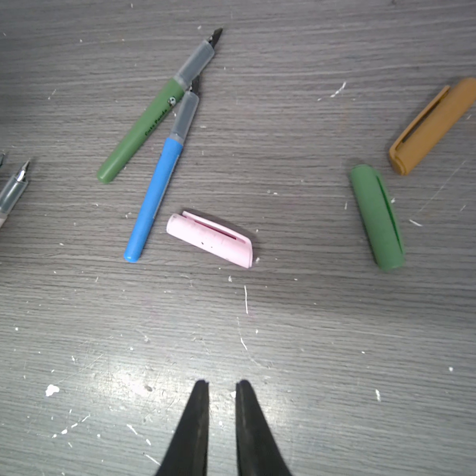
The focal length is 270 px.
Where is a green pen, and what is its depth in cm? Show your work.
Pixel: (170, 95)
Edges: (98, 179), (219, 36)
Apparent size = √((219 - 98)² + (179 - 36)²) = 187 px
Actual size ≈ 12.1 cm
Distance = focal length × actual size / apparent size = 270 × 12.1 / 187 = 17.5 cm
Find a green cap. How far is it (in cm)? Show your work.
Pixel: (374, 202)
Edges: (362, 220), (393, 211)
Apparent size = √((393 - 362)² + (220 - 211)²) = 32 px
Actual size ≈ 1.8 cm
Distance = focal length × actual size / apparent size = 270 × 1.8 / 32 = 15.2 cm
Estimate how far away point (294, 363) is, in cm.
16.7
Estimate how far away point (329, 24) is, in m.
0.169
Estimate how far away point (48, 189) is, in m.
0.199
